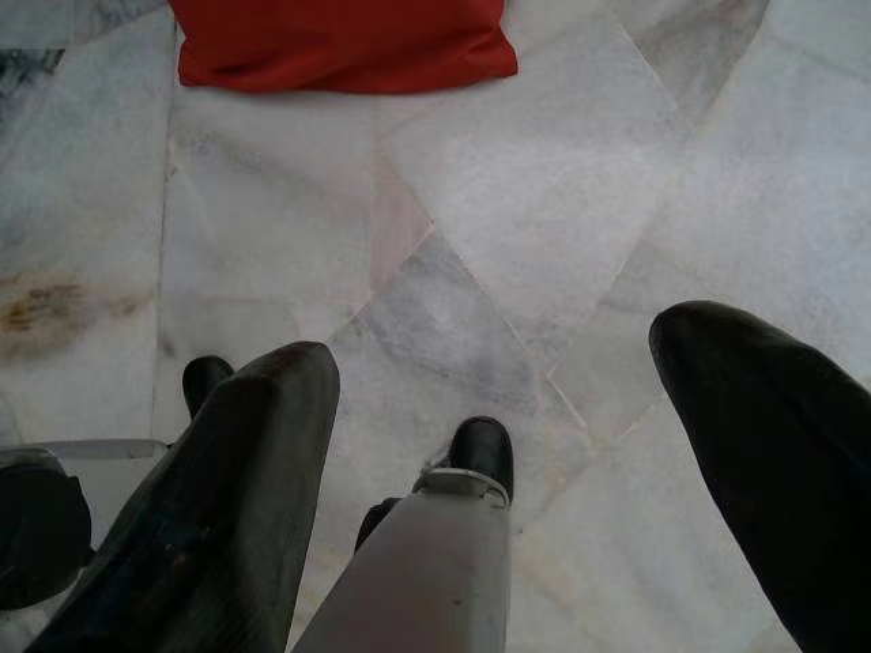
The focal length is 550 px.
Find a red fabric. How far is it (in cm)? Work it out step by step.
Position in the image: (358, 46)
Edge pixels: (183, 46), (509, 46)
Apparent size = 509 - 183 = 326 px
Actual size ≈ 36.1 cm
Depth = focal length × actual size / apparent size = 550 × 36.1 / 326 = 60.9 cm
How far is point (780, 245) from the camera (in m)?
0.59
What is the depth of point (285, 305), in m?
0.66
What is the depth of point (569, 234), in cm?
61.3
